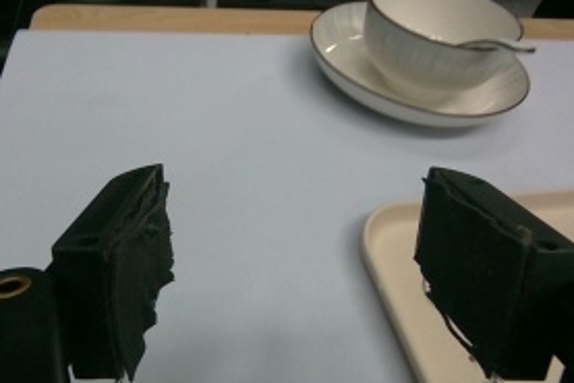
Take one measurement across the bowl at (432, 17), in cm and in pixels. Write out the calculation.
Real size: about 11.2 cm
Edges: (365, 37), (521, 37)
Size in the image = 521 - 365 = 156 px
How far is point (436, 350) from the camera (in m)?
0.213
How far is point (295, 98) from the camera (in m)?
0.357
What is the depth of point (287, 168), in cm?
29.8
